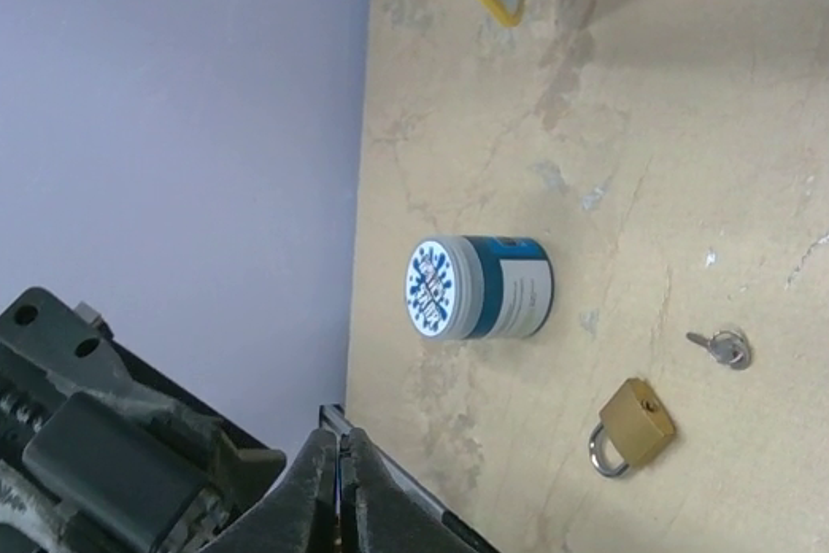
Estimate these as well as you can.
- Estimate the brass padlock's real width, not how big it looks in the image. [inches] Tell me briefly.
- The brass padlock: about 1.4 inches.
- how far the thin metal key at pixel column 726, row 345 from the brass padlock at pixel column 637, row 428
[inches] Tell me briefly.
- Around 2.4 inches, point to point.
- What distance is the brass padlock from the camera at, in inches? Tell me briefly.
- Depth: 13.8 inches.
